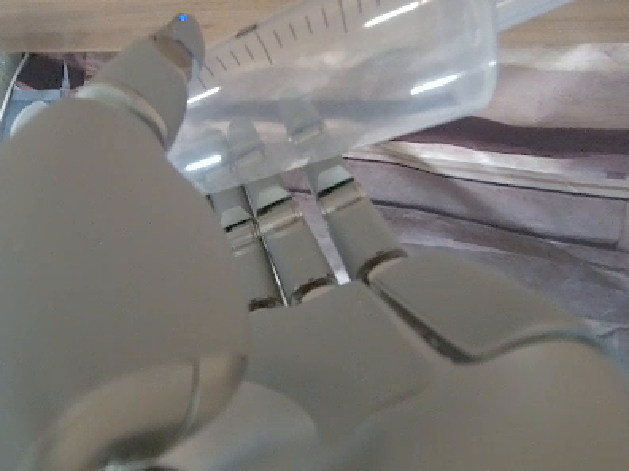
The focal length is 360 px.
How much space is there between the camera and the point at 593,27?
0.405 m

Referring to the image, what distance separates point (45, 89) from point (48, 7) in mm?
307

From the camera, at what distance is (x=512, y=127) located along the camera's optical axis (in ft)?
1.552

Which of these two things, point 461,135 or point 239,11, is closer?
point 239,11

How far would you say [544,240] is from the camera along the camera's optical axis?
1.573 ft

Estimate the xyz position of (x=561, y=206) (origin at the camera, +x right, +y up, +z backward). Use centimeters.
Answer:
(26.9, 3.1, -47.9)

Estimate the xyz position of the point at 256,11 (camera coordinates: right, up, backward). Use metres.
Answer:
(-0.070, 0.242, -0.407)

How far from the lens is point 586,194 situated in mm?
478

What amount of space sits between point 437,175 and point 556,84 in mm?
145

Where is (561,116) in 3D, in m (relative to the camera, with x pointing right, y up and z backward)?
(0.267, 0.124, -0.472)

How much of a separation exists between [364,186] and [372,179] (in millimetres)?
12

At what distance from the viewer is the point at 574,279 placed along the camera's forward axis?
470mm

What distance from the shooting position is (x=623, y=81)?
18.40 inches

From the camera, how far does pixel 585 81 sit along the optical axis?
1.531 ft

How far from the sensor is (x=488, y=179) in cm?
47.9

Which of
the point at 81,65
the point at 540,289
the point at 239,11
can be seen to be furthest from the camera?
the point at 81,65

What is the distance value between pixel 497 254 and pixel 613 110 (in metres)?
0.184

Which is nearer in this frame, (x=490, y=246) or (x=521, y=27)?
(x=521, y=27)

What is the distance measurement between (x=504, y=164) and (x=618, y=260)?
14.8 cm

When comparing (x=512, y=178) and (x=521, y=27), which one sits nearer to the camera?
(x=521, y=27)

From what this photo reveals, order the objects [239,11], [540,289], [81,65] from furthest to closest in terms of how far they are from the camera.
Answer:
[81,65]
[540,289]
[239,11]

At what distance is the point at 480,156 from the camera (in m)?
0.477

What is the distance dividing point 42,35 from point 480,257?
2.471 feet
